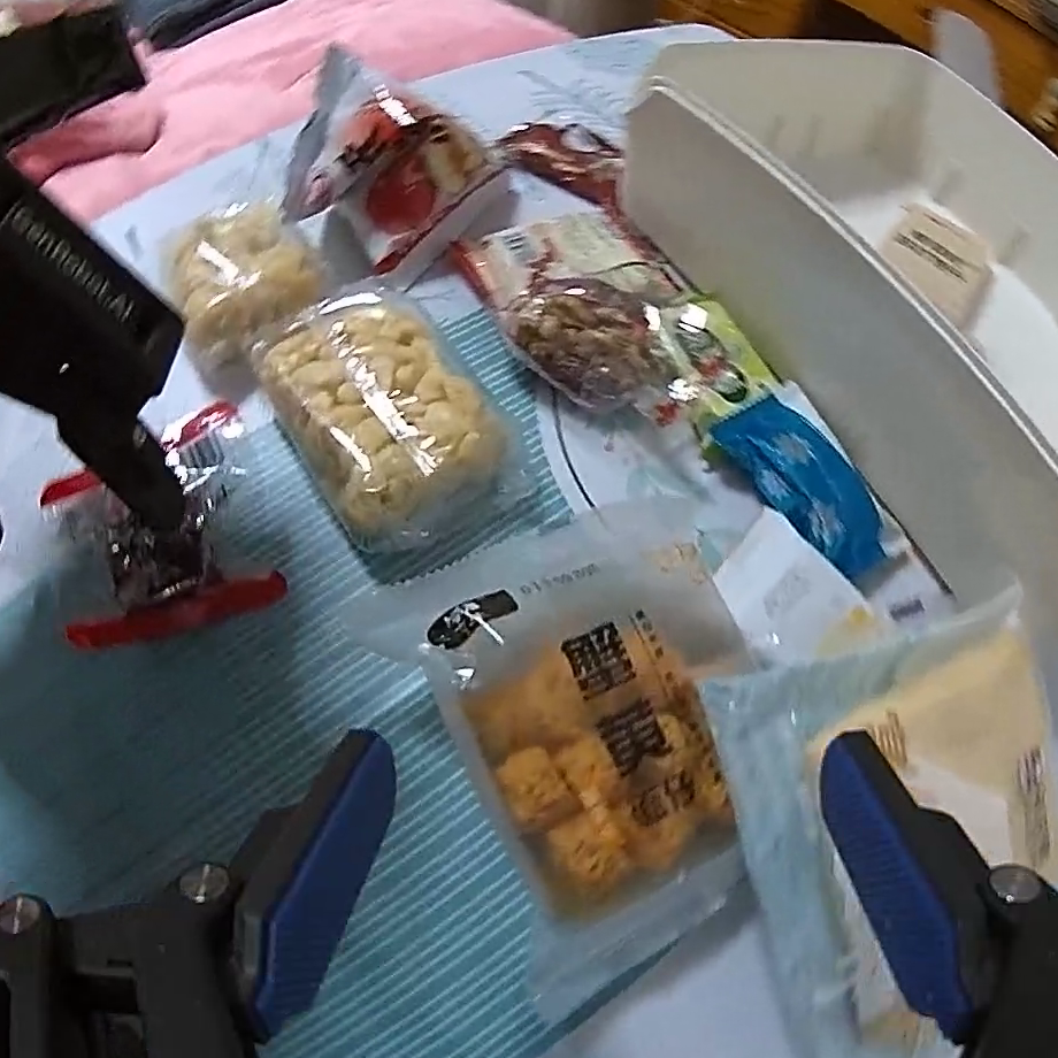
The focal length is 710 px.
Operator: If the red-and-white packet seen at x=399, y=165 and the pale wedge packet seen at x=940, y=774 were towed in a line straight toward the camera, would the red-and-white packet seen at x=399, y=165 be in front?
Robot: No.
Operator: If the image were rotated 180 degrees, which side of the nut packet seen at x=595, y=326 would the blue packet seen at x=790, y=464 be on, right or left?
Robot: Left.
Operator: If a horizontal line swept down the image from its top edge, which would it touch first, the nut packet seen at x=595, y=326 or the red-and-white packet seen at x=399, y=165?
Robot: The red-and-white packet.
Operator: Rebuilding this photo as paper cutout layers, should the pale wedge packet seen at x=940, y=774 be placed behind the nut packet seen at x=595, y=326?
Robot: No.
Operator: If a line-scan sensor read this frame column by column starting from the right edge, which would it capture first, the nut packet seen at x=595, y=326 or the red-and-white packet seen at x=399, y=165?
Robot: The nut packet.
